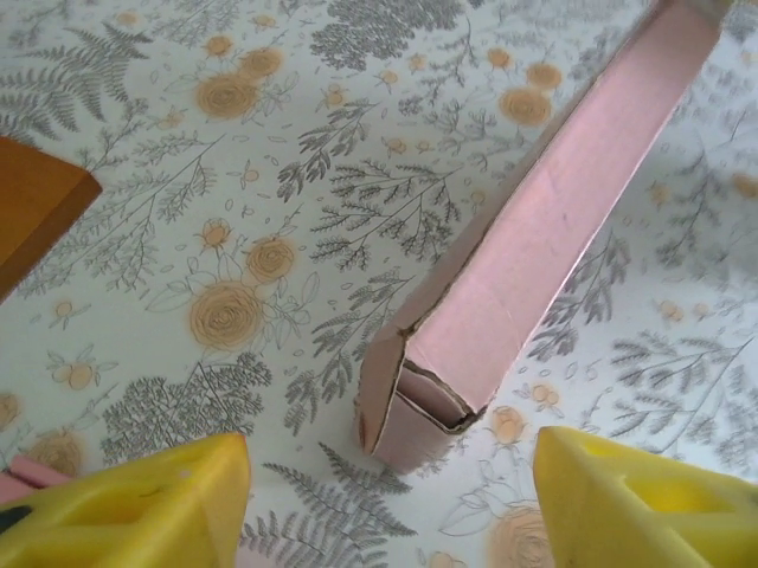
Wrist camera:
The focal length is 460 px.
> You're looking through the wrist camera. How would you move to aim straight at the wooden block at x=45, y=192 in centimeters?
I'd say 19.8 cm to the left and 0.5 cm up.
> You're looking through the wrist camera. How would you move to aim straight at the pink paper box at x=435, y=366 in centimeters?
I'd say 1.0 cm to the right and 1.0 cm up.
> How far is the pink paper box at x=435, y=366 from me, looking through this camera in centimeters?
I'd estimate 10.3 cm.
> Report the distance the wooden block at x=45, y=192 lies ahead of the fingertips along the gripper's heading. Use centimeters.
About 19.1 cm, forward only.
